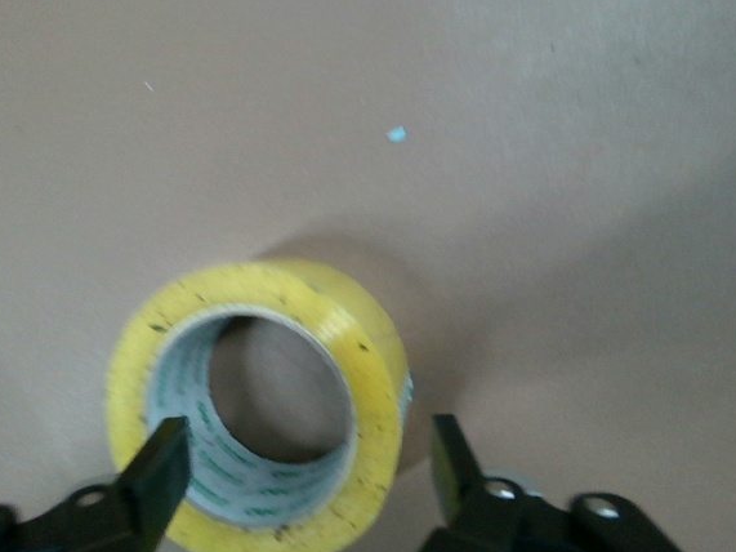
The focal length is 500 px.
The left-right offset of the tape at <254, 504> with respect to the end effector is 2.3 cm left.
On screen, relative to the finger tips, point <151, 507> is lower.
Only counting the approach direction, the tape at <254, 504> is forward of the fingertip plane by 1.8 cm.
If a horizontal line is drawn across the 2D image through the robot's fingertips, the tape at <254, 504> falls below it.
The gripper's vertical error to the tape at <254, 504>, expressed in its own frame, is 3.9 cm down.
